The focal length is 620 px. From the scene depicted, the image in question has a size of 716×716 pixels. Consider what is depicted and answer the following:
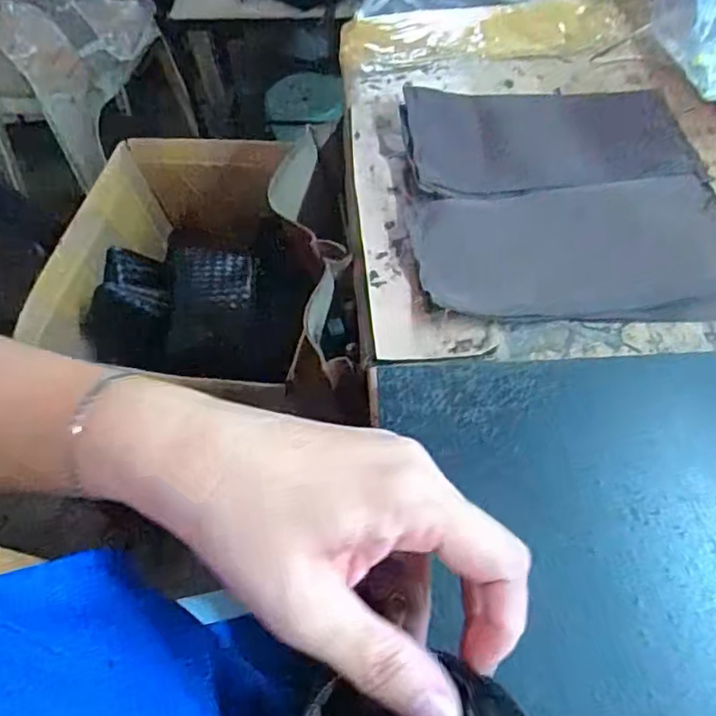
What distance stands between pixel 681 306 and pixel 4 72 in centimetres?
150.5

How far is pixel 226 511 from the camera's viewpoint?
0.19m

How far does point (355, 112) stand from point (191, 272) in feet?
1.13

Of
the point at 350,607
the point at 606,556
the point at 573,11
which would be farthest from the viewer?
the point at 573,11

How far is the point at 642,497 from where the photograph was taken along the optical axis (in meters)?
0.34

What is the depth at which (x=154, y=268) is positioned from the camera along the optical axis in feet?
2.88

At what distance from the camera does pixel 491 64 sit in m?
0.62

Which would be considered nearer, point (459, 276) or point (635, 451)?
point (635, 451)

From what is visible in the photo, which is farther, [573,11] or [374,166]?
[573,11]

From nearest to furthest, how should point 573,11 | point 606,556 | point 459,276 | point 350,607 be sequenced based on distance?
point 350,607 → point 606,556 → point 459,276 → point 573,11

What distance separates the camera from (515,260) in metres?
0.46

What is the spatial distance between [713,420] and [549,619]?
0.16m

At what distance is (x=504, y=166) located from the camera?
51.2 cm

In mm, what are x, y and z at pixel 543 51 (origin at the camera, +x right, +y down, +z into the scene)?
(189, -311, 634)

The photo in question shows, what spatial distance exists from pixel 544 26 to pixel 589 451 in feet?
1.66

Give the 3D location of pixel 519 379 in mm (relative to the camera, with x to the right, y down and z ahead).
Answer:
(100, 14, 388)

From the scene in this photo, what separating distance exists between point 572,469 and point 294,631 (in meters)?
0.22

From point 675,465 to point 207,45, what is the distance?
81.20 inches

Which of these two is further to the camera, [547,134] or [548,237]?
[547,134]

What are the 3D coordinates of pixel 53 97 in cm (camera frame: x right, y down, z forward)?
(-69.2, -59.3, 141.9)

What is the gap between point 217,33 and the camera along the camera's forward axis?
1.98 meters

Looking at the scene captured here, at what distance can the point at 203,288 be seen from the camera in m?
0.82

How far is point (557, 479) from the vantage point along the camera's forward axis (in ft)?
1.16
